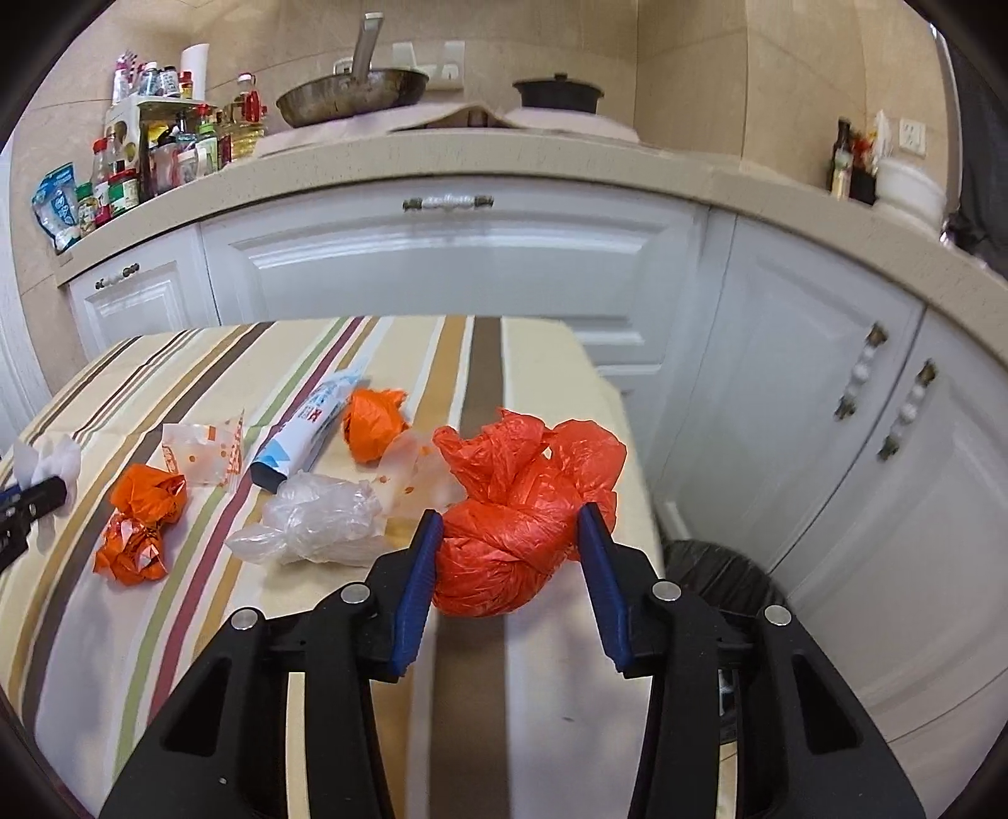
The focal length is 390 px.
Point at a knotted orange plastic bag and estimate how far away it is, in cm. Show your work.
Location: (517, 504)
Endpoints: (529, 415), (529, 601)
Size in pixels = 601 − 415 = 186 px
Real size ≈ 6.6 cm
Depth = focal length × real size ÷ size in pixels = 390 × 6.6 ÷ 186 = 13.8 cm
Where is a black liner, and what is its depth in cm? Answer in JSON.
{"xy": [719, 574], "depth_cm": 42.9}
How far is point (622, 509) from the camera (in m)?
0.206
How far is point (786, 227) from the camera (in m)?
0.349
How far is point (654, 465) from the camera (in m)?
0.818
